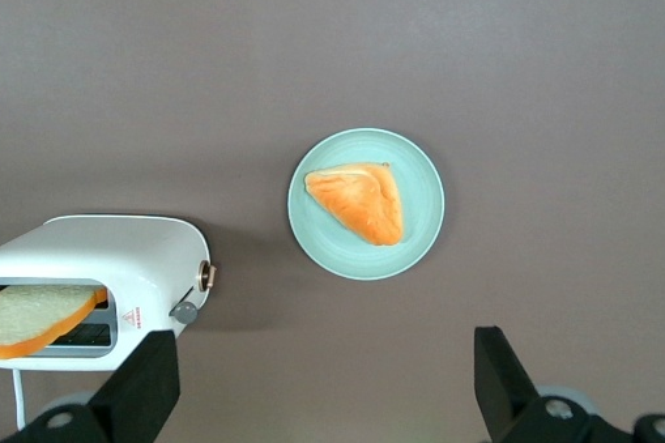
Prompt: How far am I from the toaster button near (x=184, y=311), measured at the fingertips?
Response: ~43.7 cm

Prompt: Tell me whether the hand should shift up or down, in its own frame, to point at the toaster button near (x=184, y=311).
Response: down

